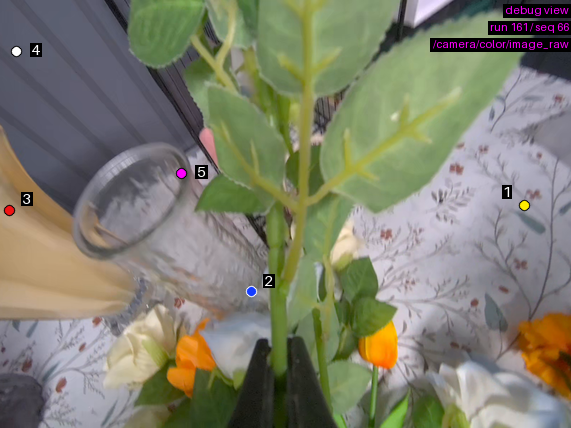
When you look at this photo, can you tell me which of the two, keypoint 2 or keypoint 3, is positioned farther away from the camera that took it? Keypoint 2
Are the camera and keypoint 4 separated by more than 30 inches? No
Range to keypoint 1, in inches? 10.9 inches
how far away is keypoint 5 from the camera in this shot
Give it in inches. 5.8 inches
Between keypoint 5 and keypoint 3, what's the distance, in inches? 4.8 inches
